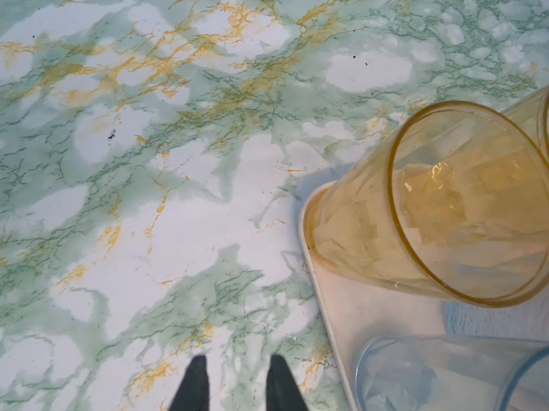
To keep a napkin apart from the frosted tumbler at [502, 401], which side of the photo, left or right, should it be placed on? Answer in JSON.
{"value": "left"}
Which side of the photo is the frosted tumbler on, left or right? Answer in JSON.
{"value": "right"}
